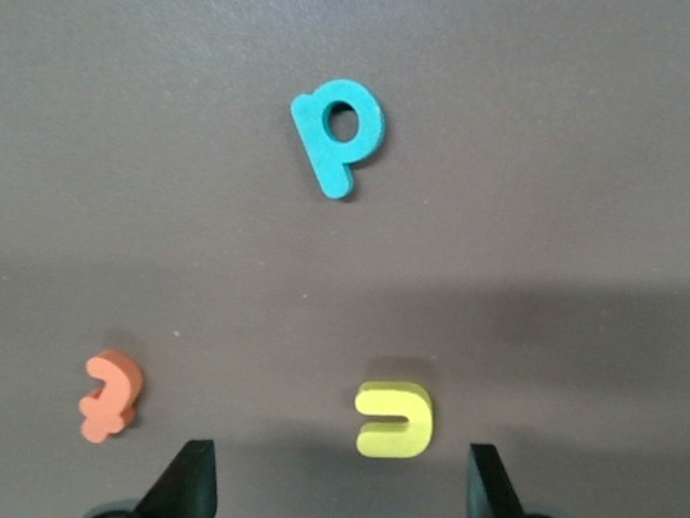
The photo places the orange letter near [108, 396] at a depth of 192 millimeters.
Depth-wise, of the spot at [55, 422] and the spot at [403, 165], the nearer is the spot at [403, 165].
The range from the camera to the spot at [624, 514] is 176 millimeters.
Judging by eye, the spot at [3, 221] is 197 millimeters from the camera.
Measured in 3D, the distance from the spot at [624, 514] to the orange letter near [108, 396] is 176 millimeters.
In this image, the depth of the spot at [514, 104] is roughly 161 millimeters.
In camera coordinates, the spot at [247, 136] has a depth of 177 millimeters.
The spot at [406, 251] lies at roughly 175 millimeters from the camera.
